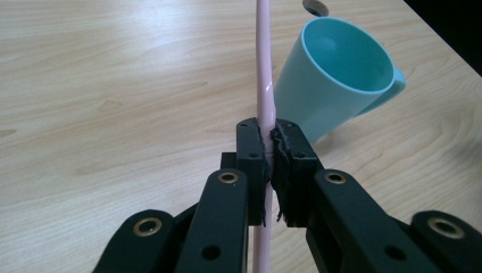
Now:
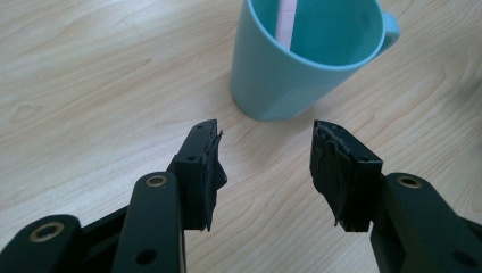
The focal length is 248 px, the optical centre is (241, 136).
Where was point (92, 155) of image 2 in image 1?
[155, 145]
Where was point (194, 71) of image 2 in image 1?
[240, 96]
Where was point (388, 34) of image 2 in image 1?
[396, 82]
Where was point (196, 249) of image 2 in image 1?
hidden
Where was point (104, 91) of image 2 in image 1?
[169, 99]
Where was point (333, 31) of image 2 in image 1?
[354, 77]
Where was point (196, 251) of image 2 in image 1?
hidden
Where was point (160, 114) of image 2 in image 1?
[211, 123]
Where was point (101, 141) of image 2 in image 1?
[163, 136]
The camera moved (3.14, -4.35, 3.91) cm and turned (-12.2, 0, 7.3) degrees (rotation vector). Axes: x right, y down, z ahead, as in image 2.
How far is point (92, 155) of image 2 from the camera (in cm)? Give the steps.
Same point in image 1: (155, 145)
Lens distortion: small
With the camera's turn undone = (155, 145) rotated by (12.2, 0, -7.3) degrees = (153, 103)
Shift in x = 153 - 92 = 61 px
Pixels from centre = 153 - 241 = -88 px
Depth = (focal length * move right - pixels from centre * move ahead) / shift = (248 * 3.14 - (-88) * 3.91) / 61 = (778.72 - (-344.08)) / 61 = 1122.8 / 61 = 18.4 cm
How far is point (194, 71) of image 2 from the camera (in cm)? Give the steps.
Same point in image 1: (240, 96)
Lens distortion: small
With the camera's turn undone = (240, 96) rotated by (12.2, 0, -7.3) degrees = (231, 40)
Shift in x = 231 - 194 = 37 px
Pixels from centre = 231 - 241 = -10 px
Depth = (focal length * move right - pixels from centre * move ahead) / shift = (248 * 3.14 - (-10) * 3.91) / 37 = (778.72 - (-39.1)) / 37 = 817.82 / 37 = 22.1 cm
